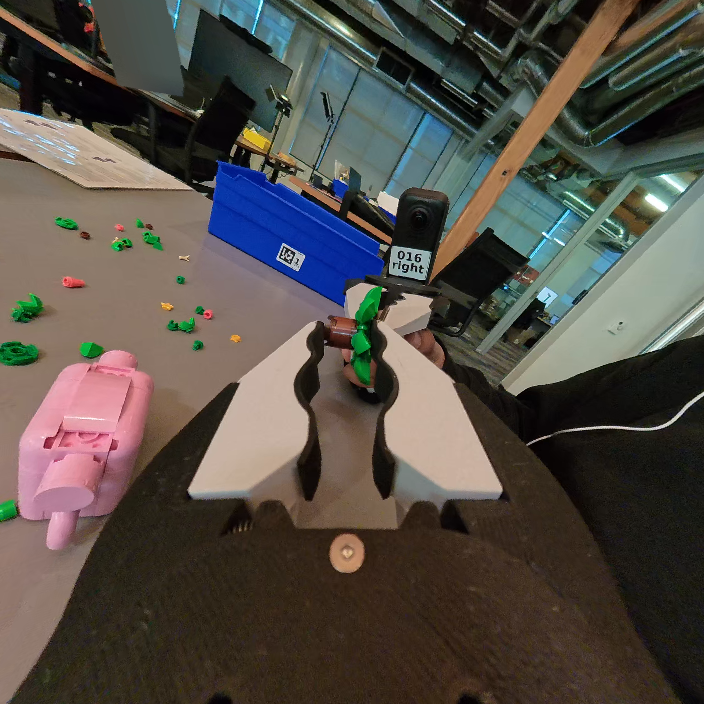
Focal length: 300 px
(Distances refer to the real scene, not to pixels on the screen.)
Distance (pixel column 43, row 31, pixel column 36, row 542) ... 2.643 m.
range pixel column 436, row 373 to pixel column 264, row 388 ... 0.055 m.
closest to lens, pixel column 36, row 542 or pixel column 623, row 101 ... Pixel column 36, row 542.
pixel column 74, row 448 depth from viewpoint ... 0.105 m.
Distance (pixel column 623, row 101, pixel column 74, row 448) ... 4.517 m.
